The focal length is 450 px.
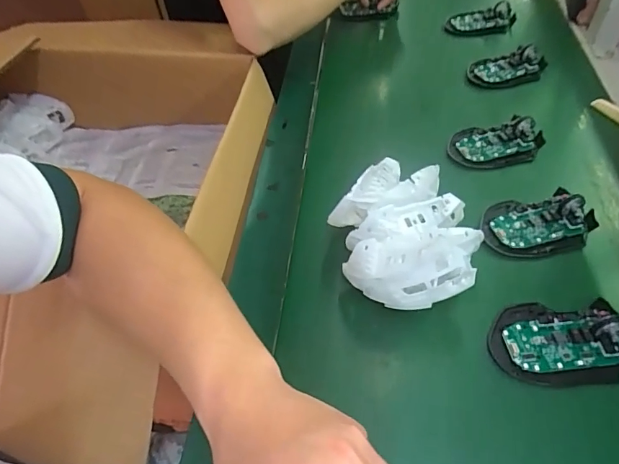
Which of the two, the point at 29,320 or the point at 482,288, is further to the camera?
the point at 482,288

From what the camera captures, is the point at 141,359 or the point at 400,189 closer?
the point at 141,359

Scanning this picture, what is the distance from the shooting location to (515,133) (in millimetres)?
536

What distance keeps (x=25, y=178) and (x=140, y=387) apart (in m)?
0.189

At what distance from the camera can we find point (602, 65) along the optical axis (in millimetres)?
653

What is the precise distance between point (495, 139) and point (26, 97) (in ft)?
2.269

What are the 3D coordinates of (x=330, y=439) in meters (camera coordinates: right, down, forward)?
(0.011, 0.109, 0.234)

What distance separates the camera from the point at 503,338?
1.241ft

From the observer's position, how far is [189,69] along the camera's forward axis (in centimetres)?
64.4

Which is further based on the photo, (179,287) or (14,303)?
(14,303)

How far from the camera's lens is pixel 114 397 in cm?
38.1

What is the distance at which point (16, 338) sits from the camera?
15.06 inches

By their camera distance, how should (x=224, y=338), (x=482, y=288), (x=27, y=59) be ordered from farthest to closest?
(x=27, y=59) > (x=482, y=288) > (x=224, y=338)

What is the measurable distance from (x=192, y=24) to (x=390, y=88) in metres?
0.382

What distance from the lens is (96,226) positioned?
1.054 feet

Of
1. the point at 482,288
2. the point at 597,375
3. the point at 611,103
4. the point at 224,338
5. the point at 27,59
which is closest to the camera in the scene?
the point at 224,338

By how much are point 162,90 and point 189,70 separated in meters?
0.068

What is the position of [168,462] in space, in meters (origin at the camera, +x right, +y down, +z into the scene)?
(-0.139, 0.227, 0.443)

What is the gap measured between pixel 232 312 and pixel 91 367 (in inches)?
6.40

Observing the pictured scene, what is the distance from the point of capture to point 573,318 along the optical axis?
1.262 ft

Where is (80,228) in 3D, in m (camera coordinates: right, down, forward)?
(-0.163, -0.002, 0.321)

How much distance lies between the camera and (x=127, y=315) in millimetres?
313

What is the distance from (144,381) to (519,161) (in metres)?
0.464
